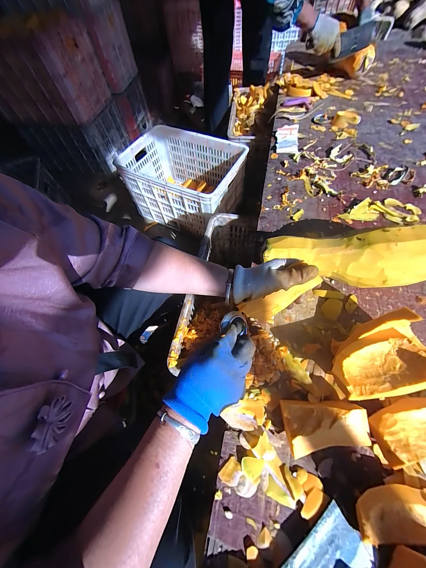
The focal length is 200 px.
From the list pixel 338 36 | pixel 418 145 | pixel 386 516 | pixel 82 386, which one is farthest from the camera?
pixel 338 36

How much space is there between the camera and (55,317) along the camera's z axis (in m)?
0.23

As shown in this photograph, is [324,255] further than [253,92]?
No

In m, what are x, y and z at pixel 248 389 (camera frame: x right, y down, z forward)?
(0.066, 0.194, 0.361)

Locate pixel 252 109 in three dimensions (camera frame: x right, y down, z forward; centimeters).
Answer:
(22.0, -96.8, 109.3)

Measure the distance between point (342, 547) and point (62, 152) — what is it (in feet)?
5.92

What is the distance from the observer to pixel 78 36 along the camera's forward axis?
87.9 centimetres

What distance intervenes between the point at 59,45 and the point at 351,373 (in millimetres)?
1498

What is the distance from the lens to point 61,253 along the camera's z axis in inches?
9.07

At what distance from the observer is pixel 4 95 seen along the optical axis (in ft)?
3.09

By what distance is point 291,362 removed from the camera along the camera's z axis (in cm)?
37.5

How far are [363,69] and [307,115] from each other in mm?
515

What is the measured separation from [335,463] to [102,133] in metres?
1.63

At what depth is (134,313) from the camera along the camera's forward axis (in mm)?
393

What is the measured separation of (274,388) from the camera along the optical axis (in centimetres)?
35.7

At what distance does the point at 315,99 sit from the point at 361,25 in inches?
13.98

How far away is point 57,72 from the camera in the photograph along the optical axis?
835mm

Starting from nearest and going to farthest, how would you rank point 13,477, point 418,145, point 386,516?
point 13,477
point 386,516
point 418,145

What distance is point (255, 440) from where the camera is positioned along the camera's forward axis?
0.33 m

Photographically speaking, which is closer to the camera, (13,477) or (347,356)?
(13,477)

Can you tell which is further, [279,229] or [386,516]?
[279,229]

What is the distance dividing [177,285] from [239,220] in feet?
1.39

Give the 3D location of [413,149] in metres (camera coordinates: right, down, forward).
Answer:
(0.686, -0.460, 0.672)
